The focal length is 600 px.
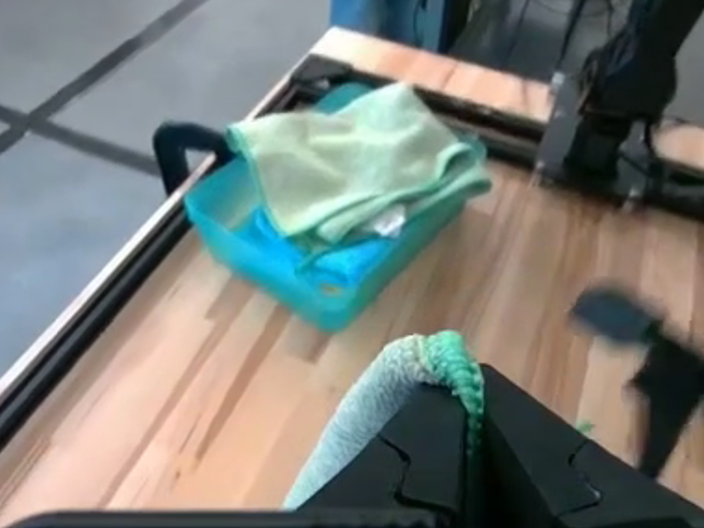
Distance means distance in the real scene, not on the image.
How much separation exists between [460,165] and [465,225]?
3.29 inches

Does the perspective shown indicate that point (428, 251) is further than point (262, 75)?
No

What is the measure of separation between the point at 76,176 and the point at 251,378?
1758 mm

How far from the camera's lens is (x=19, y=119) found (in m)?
2.243

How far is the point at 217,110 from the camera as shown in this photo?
7.528ft

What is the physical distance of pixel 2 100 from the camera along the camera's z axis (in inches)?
91.19

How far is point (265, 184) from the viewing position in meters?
0.560

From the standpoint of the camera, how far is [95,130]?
2208mm

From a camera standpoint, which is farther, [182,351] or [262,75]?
[262,75]

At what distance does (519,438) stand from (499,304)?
1.675 feet

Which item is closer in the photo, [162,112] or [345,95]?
[345,95]

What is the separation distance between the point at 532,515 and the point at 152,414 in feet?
1.558

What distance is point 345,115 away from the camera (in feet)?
2.100

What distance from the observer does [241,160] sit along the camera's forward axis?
59.6cm

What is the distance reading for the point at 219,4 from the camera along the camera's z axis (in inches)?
111.08

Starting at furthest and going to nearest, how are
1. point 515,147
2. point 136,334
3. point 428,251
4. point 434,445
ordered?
point 515,147, point 428,251, point 136,334, point 434,445

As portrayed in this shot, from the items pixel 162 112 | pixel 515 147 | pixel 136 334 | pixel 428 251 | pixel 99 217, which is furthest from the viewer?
pixel 162 112

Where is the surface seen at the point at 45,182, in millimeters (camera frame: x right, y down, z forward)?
(-963, -255, 2019)

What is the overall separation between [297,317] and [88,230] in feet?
4.959

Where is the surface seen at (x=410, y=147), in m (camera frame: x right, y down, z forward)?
(0.058, -0.113, 0.585)

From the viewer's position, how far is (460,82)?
80.5 cm

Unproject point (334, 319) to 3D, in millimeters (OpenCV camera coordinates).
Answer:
(-14, 49, 530)

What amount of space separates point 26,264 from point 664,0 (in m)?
1.749
